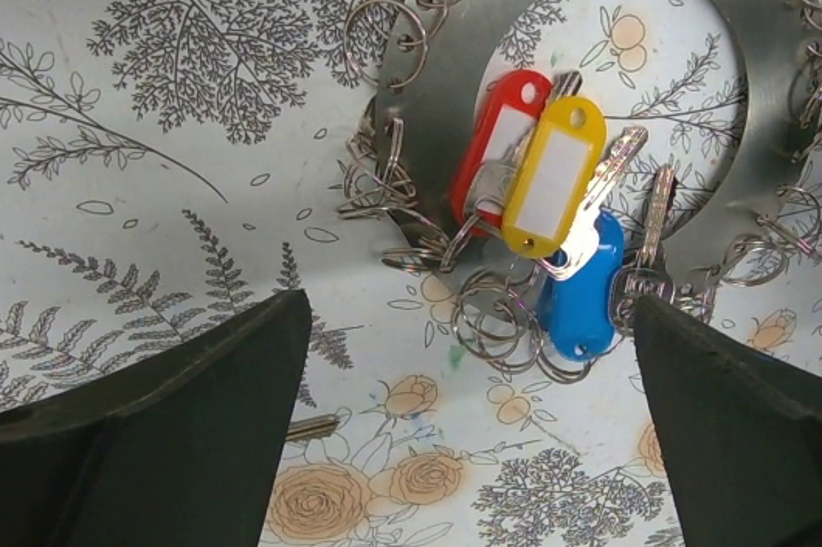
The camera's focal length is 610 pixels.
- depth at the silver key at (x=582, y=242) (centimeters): 19
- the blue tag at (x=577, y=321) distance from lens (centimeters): 19
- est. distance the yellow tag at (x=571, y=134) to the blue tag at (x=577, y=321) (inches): 2
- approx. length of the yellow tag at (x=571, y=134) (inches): 2
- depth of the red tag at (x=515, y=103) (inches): 7
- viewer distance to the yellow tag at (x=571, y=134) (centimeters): 17
